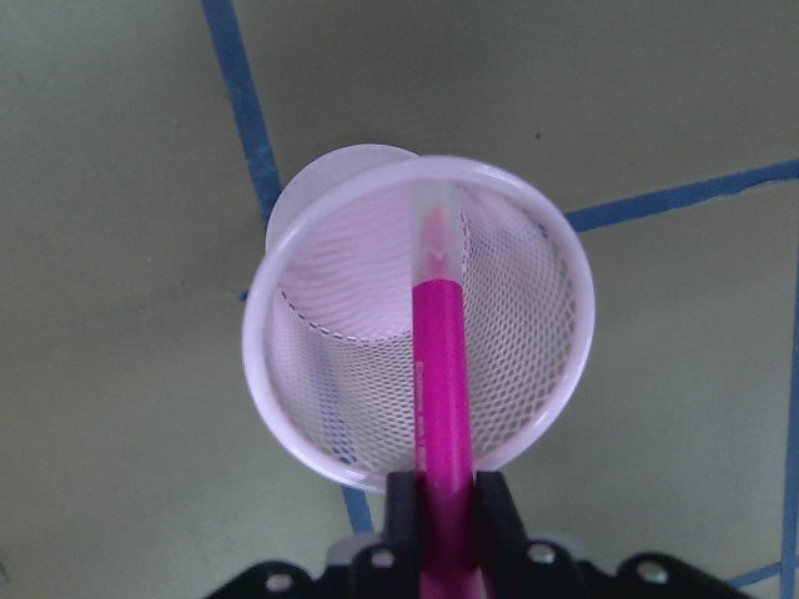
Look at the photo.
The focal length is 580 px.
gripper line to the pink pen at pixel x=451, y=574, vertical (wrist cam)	Down: 0.3 cm
